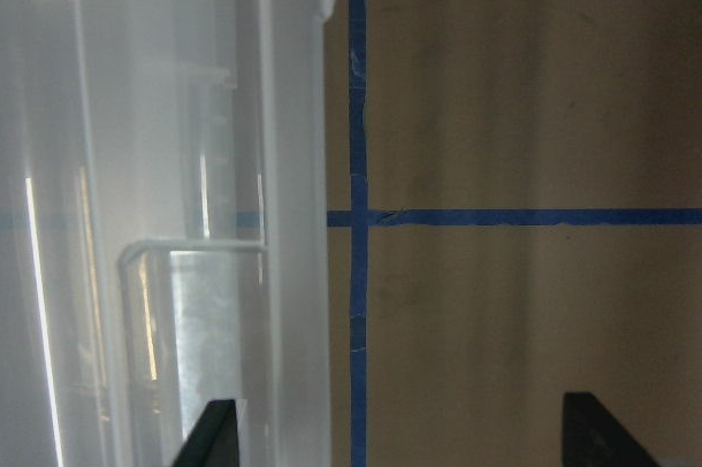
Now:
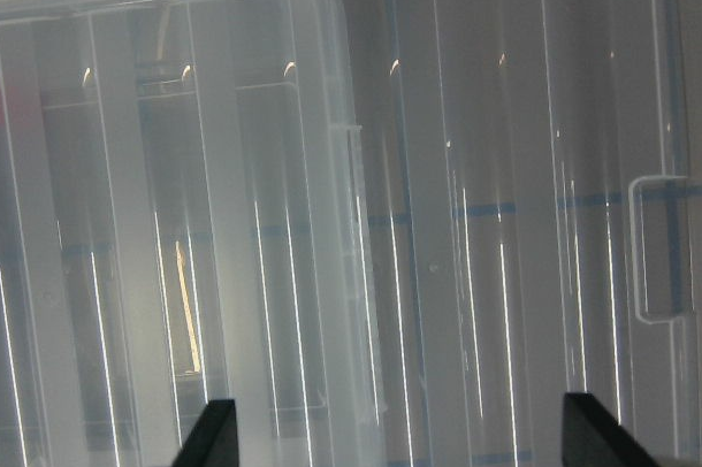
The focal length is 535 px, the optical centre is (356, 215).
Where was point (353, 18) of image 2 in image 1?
out of view
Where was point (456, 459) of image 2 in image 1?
out of view
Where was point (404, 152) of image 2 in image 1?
[355, 116]
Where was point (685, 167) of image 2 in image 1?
out of view
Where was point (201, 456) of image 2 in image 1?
on the gripper
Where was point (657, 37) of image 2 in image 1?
out of view
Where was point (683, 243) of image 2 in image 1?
out of view
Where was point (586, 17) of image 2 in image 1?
out of view
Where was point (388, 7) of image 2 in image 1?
out of view
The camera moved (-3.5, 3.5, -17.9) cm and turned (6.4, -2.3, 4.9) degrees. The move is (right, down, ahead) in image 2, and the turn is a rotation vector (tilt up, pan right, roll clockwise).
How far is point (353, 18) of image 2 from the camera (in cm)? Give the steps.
In image 1: out of view, so can't triangulate
Estimated depth ≈ 48.2 cm
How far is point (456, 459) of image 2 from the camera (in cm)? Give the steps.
In image 1: out of view, so can't triangulate
Estimated depth ≈ 51.1 cm
